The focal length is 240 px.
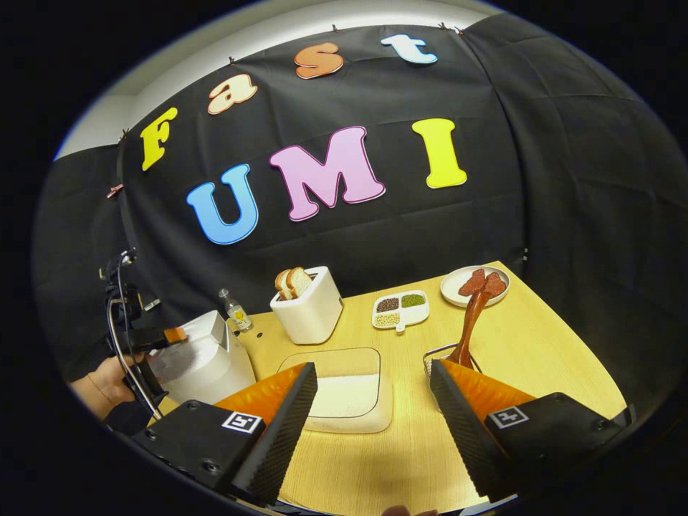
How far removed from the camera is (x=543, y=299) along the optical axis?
2.327 feet

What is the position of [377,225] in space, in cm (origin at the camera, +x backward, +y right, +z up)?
(-79.2, 11.5, 13.0)

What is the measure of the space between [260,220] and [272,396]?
0.811 m

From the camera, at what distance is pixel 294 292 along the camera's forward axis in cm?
57.3

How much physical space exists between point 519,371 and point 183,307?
123.6 centimetres

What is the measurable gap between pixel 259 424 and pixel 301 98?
94.6 cm

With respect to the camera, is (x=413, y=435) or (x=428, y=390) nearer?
(x=413, y=435)

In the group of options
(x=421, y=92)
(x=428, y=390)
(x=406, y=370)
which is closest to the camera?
(x=428, y=390)

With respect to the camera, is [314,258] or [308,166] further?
[314,258]

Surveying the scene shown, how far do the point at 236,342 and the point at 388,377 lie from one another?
40.5cm

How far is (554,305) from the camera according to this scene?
652mm

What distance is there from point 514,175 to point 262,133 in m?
0.984

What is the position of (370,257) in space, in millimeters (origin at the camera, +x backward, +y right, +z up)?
(-837, 98, 2)

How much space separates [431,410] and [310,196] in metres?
0.771

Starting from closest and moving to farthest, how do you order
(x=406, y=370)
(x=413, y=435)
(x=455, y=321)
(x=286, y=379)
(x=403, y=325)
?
(x=286, y=379) < (x=413, y=435) < (x=406, y=370) < (x=455, y=321) < (x=403, y=325)

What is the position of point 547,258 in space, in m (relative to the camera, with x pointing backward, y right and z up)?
(-0.664, 0.817, 0.005)

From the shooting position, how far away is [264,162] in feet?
2.430

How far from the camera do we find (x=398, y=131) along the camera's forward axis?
665 millimetres

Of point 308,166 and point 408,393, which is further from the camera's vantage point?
point 308,166

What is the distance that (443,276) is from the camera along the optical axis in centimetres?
69.1

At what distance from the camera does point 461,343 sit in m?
0.297

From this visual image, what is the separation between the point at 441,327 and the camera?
0.482m

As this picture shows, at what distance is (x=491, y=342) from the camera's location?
37.0 cm
